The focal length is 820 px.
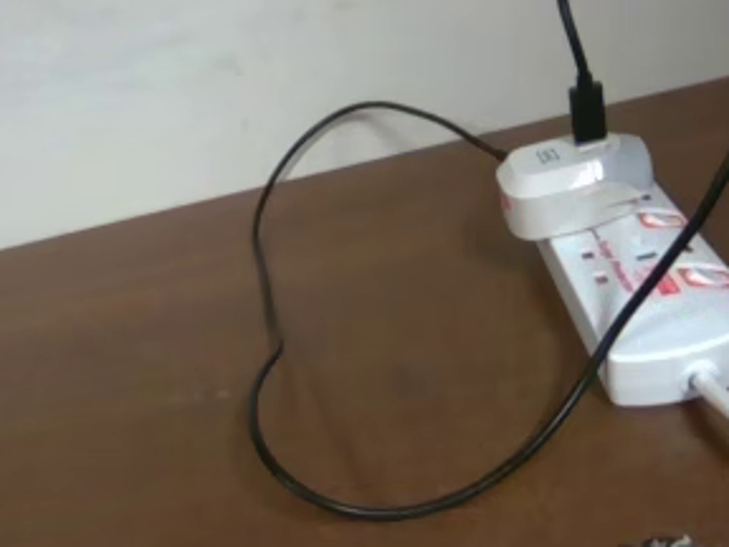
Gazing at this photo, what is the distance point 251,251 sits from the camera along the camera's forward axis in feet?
1.73

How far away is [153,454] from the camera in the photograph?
1.230 feet

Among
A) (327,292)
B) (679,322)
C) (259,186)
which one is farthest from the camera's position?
(259,186)

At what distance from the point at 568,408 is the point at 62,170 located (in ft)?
1.40

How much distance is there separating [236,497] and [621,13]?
0.41 meters

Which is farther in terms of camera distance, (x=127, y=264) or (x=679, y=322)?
(x=127, y=264)

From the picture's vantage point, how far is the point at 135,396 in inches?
16.49

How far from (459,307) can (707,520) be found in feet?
0.54

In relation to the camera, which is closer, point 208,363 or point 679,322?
point 679,322

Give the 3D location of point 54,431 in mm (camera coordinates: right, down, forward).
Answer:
(-161, 82, 406)

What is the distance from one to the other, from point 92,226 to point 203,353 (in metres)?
0.24

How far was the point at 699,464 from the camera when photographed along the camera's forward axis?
312 millimetres

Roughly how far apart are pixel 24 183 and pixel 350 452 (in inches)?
15.28

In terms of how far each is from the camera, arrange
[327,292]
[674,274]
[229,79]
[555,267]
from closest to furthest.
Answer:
[674,274]
[555,267]
[327,292]
[229,79]

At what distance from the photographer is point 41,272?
57.6 cm

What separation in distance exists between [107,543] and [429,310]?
0.20 meters

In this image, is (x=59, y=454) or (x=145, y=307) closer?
(x=59, y=454)

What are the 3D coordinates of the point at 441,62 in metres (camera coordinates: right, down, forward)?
(0.050, -0.144, 0.577)

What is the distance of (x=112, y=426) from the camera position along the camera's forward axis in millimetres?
401

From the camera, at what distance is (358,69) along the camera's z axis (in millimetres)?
576

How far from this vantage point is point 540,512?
30.6cm

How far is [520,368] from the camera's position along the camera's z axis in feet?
1.24

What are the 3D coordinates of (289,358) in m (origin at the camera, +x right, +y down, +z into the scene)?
(-0.039, 0.043, 0.419)
